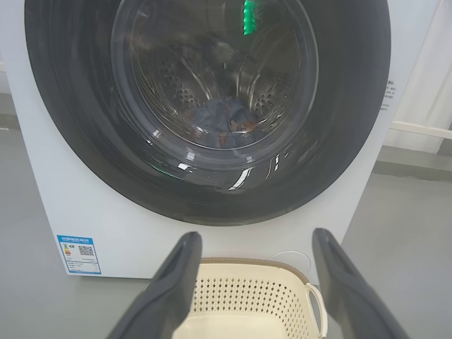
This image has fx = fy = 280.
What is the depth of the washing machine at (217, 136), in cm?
44.0
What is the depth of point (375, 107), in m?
0.390
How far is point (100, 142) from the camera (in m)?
0.396
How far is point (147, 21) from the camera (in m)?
0.365
